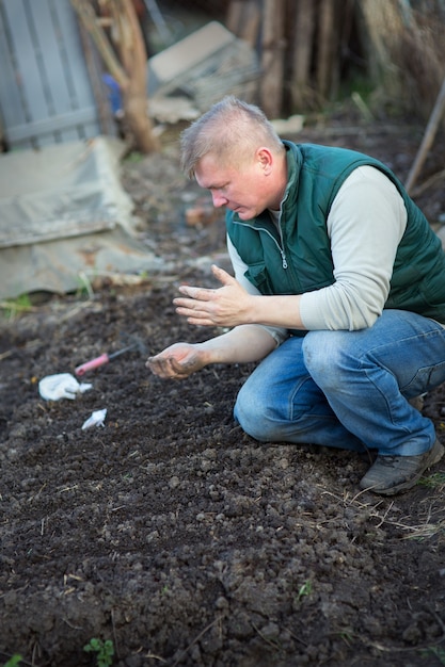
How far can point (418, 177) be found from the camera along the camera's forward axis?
548 cm

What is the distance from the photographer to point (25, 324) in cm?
460

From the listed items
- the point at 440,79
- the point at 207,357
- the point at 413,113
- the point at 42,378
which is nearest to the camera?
the point at 207,357

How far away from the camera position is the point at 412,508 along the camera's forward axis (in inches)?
99.3

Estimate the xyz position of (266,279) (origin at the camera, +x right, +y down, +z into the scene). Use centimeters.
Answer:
(17, -20, 270)

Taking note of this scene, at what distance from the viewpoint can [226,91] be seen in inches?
300

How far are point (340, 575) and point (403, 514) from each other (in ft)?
1.46

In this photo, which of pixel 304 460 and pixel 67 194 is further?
pixel 67 194

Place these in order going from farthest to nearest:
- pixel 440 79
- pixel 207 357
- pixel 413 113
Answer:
pixel 413 113 → pixel 440 79 → pixel 207 357

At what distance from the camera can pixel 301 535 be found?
7.53 ft

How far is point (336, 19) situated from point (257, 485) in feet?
22.0

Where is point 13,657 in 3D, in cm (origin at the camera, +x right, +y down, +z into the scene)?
(-56, 88, 192)

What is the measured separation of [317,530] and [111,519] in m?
0.73

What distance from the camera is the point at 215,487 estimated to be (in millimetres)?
2580

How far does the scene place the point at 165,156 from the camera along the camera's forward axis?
7.01m

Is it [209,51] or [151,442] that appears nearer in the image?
[151,442]

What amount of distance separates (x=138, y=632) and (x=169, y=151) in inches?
227

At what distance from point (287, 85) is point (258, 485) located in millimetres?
6378

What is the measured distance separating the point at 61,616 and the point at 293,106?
270 inches

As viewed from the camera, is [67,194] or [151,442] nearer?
[151,442]

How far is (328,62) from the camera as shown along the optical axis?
7953 millimetres

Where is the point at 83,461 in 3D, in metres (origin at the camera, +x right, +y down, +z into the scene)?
(-0.56, 0.52, 2.90)

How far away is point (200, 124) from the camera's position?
239 centimetres
